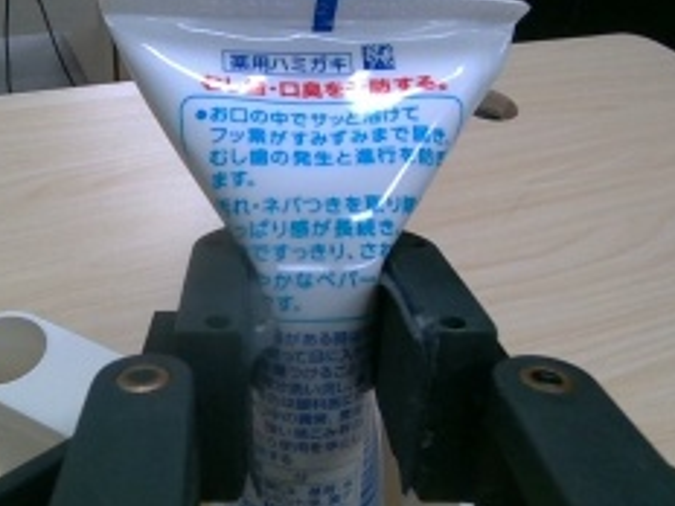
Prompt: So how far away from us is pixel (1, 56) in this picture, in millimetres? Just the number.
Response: 1241

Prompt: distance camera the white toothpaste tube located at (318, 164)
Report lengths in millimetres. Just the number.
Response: 85

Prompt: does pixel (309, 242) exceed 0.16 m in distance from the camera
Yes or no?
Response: no

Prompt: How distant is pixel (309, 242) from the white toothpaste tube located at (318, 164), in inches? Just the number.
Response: 0.4

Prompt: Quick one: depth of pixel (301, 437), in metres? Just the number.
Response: 0.089

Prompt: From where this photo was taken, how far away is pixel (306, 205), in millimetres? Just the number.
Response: 85

